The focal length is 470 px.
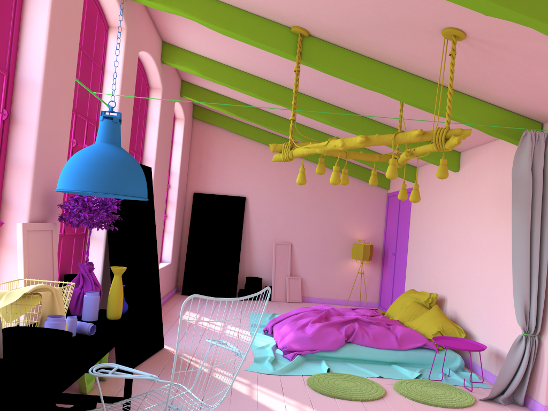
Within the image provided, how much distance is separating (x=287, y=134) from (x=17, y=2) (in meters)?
5.86

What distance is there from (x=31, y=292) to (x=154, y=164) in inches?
186

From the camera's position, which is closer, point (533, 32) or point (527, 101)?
point (533, 32)

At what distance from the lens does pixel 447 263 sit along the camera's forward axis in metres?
7.10

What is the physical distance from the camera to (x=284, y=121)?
8.73 m

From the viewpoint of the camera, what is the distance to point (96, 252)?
5.03 m

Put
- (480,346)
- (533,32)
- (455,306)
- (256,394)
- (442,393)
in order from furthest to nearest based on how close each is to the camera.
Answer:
(455,306)
(480,346)
(442,393)
(256,394)
(533,32)

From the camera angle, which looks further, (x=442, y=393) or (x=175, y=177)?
(x=175, y=177)

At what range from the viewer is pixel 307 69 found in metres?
5.89

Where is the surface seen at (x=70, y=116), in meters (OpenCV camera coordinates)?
(-1.63, -0.76, 3.82)

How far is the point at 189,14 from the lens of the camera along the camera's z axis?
4862 millimetres

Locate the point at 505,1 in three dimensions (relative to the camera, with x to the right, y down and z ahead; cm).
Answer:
(142, -128, 291)

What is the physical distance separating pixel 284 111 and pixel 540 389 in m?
5.59

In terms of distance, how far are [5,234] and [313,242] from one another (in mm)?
7821

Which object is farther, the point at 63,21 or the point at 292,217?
the point at 292,217

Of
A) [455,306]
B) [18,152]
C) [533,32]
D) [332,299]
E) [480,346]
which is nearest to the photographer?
[18,152]

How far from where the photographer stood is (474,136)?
6.12m

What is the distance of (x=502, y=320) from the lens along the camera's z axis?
545cm

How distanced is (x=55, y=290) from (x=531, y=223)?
4323 millimetres

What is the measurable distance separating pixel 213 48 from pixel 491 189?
4.06 metres

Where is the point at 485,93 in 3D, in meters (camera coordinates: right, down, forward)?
(2.14, -1.18, 4.80)

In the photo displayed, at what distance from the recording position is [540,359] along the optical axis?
4.69 meters

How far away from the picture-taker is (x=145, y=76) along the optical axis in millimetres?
6836
